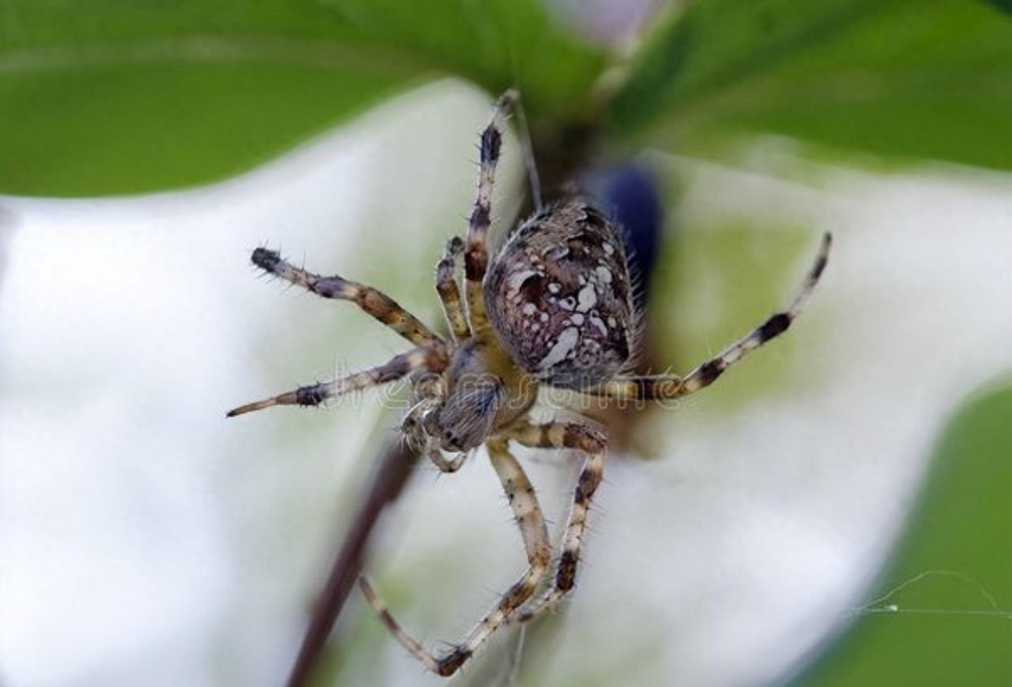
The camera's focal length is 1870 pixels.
width across the spider at pixel column 511, row 360	32 millimetres
the spider at pixel column 511, row 360 range from camera	109 millimetres
